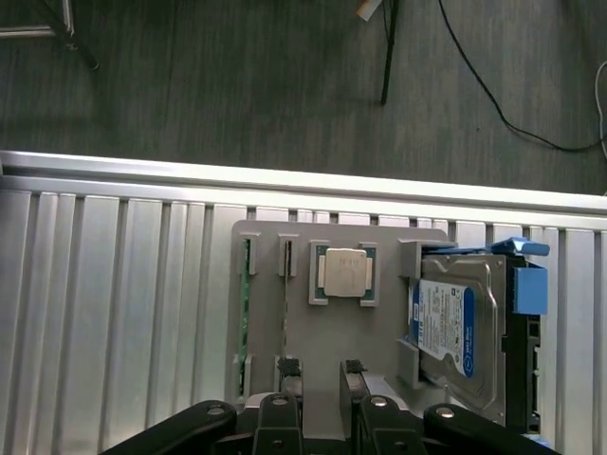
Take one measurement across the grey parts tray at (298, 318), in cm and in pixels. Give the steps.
True span ≈ 16.4 cm
Edge pixels: (229, 326), (403, 334)
Span in the image = √((403 − 229)² + (334 − 326)²) = 174 px
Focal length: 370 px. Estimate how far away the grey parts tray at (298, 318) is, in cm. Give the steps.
Depth = focal length × true span ÷ span in the image = 370 × 16.4 ÷ 174 = 34.9 cm
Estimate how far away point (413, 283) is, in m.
0.338
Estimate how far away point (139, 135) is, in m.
1.170
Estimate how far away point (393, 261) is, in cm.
35.9
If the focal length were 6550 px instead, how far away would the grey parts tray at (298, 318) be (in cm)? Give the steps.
Depth = focal length × true span ÷ span in the image = 6550 × 16.4 ÷ 174 = 617.4 cm
